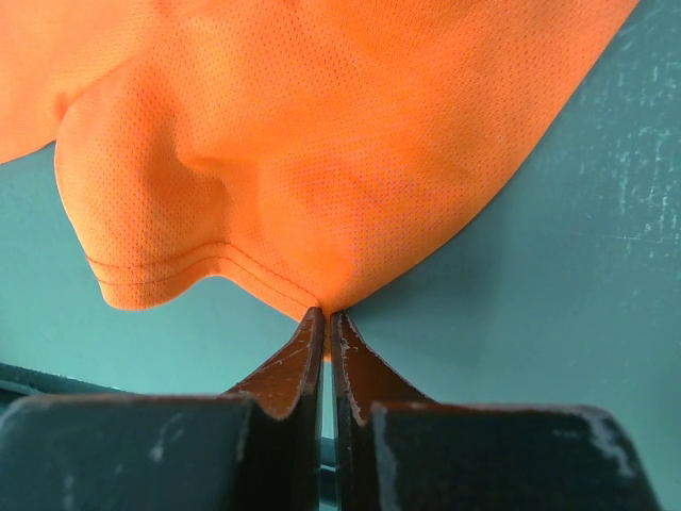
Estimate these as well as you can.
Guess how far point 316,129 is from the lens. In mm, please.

120

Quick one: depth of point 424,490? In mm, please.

30

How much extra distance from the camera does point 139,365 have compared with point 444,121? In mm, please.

105

